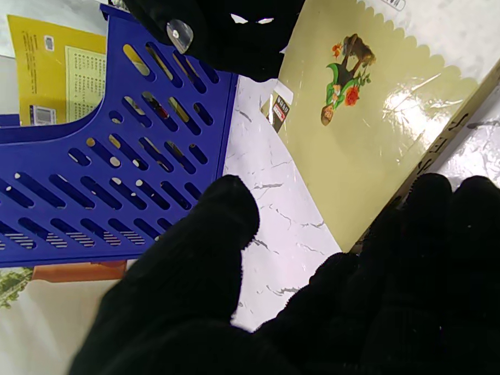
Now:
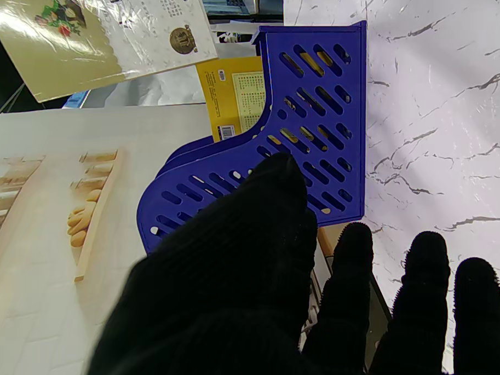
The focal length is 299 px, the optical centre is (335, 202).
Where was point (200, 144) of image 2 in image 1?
[0, 121]
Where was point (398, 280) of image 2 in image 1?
hidden
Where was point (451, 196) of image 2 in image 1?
[284, 259]
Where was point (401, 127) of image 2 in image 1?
[255, 169]
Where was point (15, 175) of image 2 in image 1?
out of view
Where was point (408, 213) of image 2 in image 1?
[248, 263]
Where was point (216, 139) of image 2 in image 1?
[23, 122]
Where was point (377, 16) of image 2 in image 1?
hidden
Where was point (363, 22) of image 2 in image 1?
hidden
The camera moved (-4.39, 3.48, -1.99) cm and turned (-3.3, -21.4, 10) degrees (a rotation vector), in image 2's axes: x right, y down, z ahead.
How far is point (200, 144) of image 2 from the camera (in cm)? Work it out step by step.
Match in image 1: (0, 121)
Lens distortion: too large to triangulate
Depth ≈ 49.6 cm
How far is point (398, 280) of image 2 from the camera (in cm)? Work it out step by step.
Match in image 1: hidden, so can't triangulate
Depth ≈ 38.2 cm
